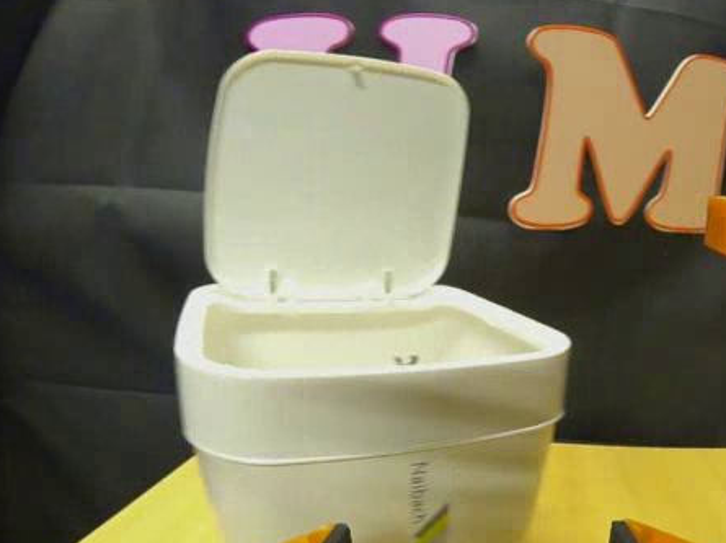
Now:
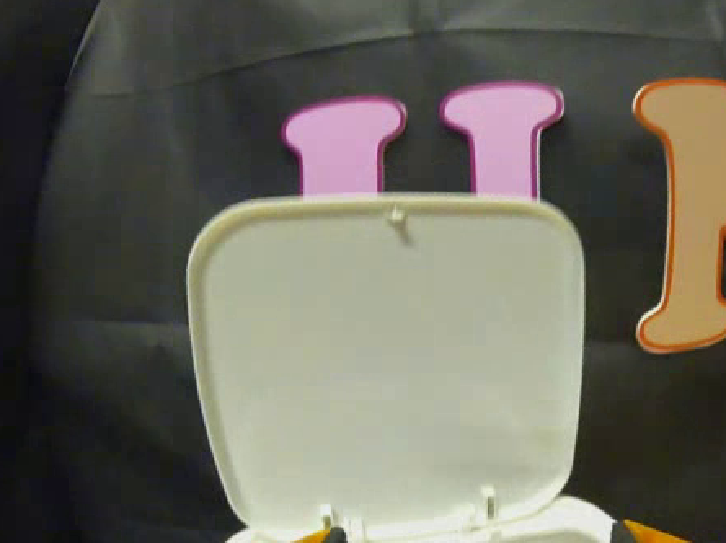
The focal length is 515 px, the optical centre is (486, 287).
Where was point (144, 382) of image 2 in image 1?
[88, 239]
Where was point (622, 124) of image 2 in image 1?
[520, 55]
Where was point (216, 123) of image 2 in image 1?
[190, 24]
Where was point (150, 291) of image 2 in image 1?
[108, 158]
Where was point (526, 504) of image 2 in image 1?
[413, 286]
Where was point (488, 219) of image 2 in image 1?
[416, 82]
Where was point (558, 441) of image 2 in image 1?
[439, 247]
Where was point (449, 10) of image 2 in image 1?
out of view
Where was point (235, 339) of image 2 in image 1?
[241, 132]
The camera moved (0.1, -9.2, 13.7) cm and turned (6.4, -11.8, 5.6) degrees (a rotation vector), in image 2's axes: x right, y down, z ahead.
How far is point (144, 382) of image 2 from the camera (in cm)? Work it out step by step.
Match in image 1: (88, 239)
Lens distortion: too large to triangulate
Depth ≈ 55.9 cm
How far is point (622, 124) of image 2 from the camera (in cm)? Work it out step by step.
Match in image 1: (520, 55)
Lens distortion: too large to triangulate
Depth ≈ 46.9 cm
